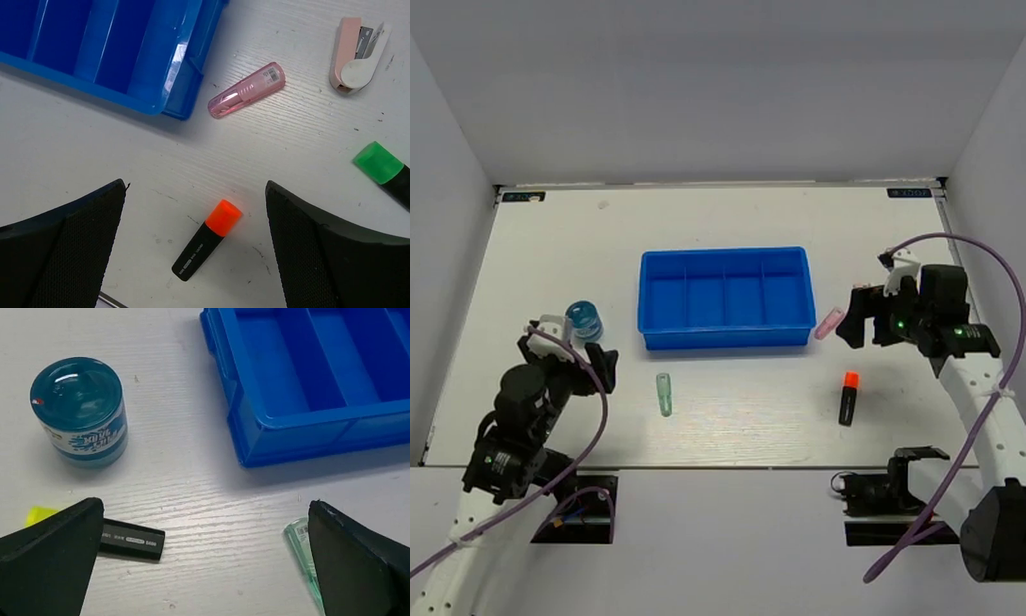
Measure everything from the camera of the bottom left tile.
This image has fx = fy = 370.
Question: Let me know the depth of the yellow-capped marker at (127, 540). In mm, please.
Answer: It's about 285 mm away.

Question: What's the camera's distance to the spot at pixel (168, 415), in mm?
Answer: 349 mm from the camera.

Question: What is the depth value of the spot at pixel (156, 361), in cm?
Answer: About 37.2 cm.

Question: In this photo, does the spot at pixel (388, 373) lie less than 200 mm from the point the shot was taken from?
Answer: no

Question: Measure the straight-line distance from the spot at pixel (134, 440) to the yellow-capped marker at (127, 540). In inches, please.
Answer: Around 3.7 in, point to point.

